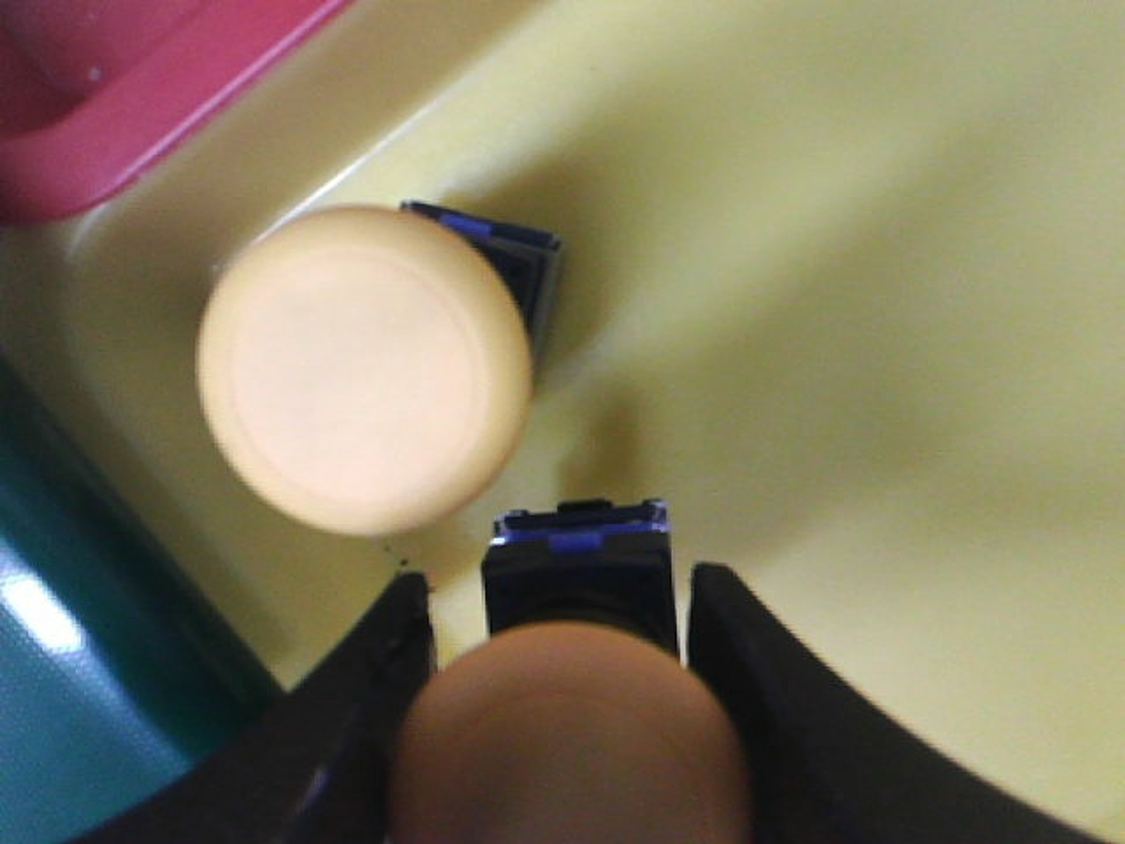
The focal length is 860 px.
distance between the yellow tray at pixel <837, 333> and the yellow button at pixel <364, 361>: 0.11 m
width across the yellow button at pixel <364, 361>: 0.04 m
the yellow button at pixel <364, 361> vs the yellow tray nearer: The yellow button
